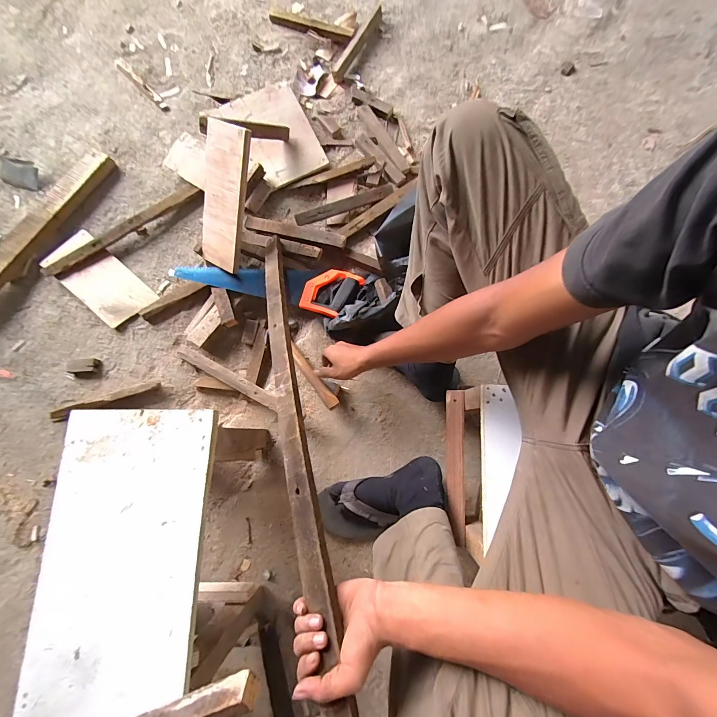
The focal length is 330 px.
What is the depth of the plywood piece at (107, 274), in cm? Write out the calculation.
Opposite edges: (62, 244), (139, 313)
Real size ~ 26.0 cm
Size in the image = sqrt((139 - 62)**2 + (313 - 244)**2) = 103 px
Depth = focal length * real size / size in the image = 330 * 26.0 / 103 = 83.3 cm
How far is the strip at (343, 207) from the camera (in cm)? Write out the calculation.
Opposite edges: (295, 221), (392, 189)
Real size ~ 26.0 cm
Size in the image = sqrt((392 - 295)**2 + (221 - 189)**2) = 102 px
Depth = focal length * real size / size in the image = 330 * 26.0 / 102 = 84.1 cm
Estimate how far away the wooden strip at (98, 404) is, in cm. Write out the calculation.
Opposite edges: (49, 416), (161, 386)
Real size ~ 26.1 cm
Size in the image = sqrt((161 - 49)**2 + (416 - 386)**2) = 116 px
Depth = focal length * real size / size in the image = 330 * 26.1 / 116 = 74.2 cm
